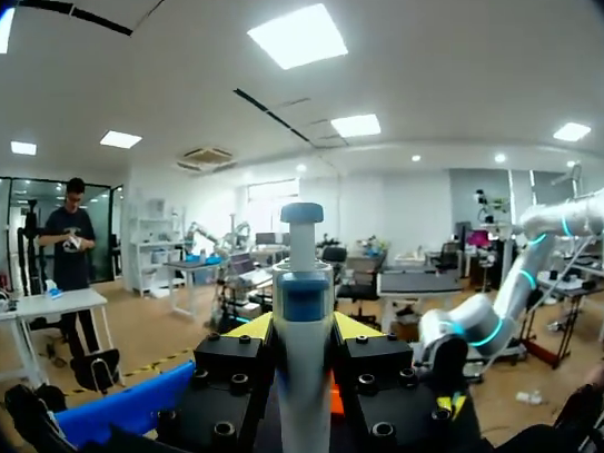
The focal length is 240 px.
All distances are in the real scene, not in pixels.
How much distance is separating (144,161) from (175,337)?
3.404 metres

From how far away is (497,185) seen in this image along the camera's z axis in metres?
4.002

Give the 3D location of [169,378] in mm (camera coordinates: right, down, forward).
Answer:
(-193, 223, 252)

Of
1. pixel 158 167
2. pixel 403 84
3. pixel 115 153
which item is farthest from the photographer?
pixel 158 167

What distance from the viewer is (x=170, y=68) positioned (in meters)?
1.487

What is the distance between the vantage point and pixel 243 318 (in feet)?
8.396

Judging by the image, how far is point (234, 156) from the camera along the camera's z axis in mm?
4185

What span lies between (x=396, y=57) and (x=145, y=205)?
15.484 feet

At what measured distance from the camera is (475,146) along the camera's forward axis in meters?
3.045

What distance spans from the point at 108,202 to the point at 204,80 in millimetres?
4467

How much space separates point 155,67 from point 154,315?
309.1 cm

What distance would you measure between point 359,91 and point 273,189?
169.32 inches

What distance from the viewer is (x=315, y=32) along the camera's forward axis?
1.269 metres

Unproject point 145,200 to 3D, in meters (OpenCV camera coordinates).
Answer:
(-3.121, -0.510, 3.945)

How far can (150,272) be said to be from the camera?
381.3 cm

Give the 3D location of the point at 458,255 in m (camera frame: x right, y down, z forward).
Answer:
(3.149, 0.582, 3.979)

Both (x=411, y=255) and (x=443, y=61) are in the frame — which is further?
(x=411, y=255)

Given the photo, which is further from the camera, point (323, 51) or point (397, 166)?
point (397, 166)

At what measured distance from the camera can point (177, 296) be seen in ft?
12.198

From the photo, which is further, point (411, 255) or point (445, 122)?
point (411, 255)

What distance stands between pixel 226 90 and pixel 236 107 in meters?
0.365

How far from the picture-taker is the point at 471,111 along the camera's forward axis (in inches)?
86.50

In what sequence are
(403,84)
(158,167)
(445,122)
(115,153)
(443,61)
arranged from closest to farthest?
1. (443,61)
2. (403,84)
3. (445,122)
4. (115,153)
5. (158,167)
